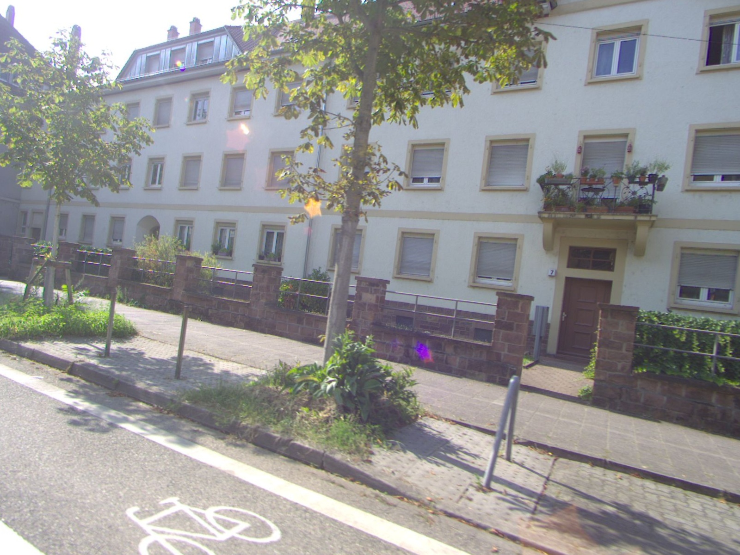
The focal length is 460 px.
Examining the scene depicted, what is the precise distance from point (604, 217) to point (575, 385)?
526 centimetres

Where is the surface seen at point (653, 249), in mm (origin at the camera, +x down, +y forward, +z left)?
(-725, 12554, -7537)

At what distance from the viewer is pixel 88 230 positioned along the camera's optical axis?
2521cm

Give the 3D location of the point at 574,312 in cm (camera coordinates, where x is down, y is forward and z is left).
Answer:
(99, 1353, -591)

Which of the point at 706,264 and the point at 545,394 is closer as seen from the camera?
the point at 545,394

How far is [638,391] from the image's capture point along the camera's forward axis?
23.7ft

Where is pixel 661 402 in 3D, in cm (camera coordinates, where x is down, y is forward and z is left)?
(181, 704, -438)

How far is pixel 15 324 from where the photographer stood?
675cm

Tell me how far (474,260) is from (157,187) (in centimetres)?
1615

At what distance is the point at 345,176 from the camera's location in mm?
5247

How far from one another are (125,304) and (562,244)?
506 inches

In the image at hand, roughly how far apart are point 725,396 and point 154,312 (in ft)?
40.0

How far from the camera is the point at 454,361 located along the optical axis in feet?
28.0

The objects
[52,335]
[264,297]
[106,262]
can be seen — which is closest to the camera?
[52,335]

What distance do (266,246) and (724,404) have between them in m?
16.0

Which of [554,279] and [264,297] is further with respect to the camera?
[554,279]

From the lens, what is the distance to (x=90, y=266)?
16618mm

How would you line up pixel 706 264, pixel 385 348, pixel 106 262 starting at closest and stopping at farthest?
pixel 385 348 < pixel 706 264 < pixel 106 262

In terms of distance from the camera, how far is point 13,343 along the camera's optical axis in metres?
6.58

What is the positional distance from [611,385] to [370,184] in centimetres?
509

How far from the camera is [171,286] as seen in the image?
14.0 meters

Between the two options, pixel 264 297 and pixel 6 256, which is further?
pixel 6 256

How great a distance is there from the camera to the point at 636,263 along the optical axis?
12699mm
